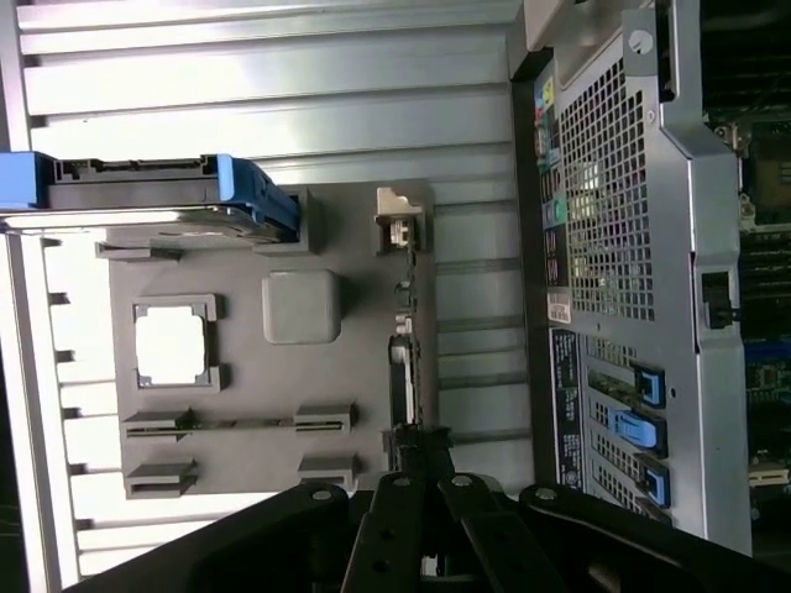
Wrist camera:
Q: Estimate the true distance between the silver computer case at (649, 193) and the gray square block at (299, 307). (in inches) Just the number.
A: 5.6
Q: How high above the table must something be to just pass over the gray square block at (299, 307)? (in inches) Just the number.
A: 5.7
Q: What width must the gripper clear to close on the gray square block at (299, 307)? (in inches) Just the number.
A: 1.1
